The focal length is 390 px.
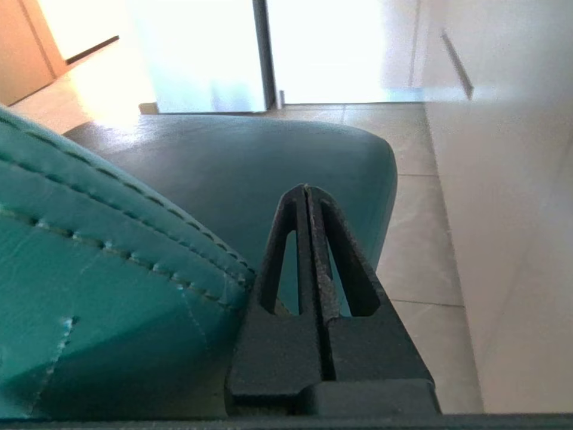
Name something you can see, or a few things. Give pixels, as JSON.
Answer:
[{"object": "white panel", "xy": [550, 212]}, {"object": "seat", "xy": [248, 156]}]

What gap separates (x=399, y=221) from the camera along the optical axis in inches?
43.96

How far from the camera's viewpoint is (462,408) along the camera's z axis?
703 millimetres

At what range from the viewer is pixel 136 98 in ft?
6.83

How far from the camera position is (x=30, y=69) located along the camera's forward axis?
226.3 centimetres

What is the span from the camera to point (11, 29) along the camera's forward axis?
83.41 inches
